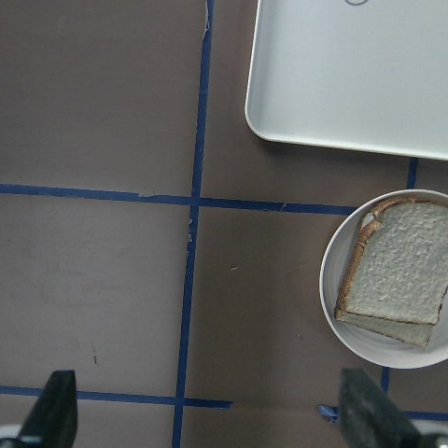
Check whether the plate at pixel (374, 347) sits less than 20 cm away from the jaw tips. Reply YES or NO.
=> NO
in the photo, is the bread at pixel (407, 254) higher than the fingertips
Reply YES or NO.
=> YES
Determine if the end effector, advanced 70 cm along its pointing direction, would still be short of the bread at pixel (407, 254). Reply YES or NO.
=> NO
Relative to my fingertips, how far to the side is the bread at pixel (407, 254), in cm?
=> 23 cm to the right
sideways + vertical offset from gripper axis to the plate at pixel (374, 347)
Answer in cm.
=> 22 cm to the right, 12 cm down
